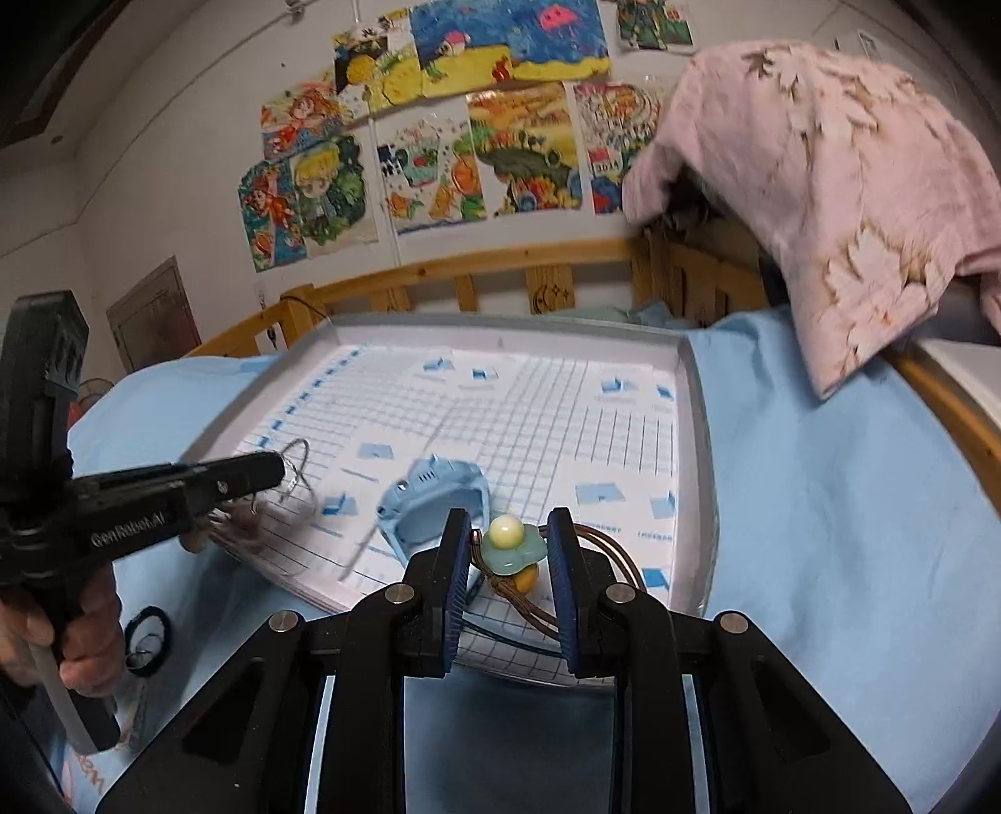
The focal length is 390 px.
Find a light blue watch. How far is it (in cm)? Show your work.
Position in the image: (438, 500)
Edges: (377, 527), (485, 479)
Size in the image = √((485 − 377)² + (527 − 479)²) = 118 px
True size ≈ 5.7 cm
Depth = focal length × true size / size in the image = 390 × 5.7 / 118 = 18.8 cm
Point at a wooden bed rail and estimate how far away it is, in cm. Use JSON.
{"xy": [500, 258], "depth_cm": 93.0}
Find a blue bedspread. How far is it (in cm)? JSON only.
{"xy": [812, 500], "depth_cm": 14.3}
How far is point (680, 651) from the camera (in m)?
0.062
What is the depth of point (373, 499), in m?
0.222
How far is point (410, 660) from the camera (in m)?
0.063
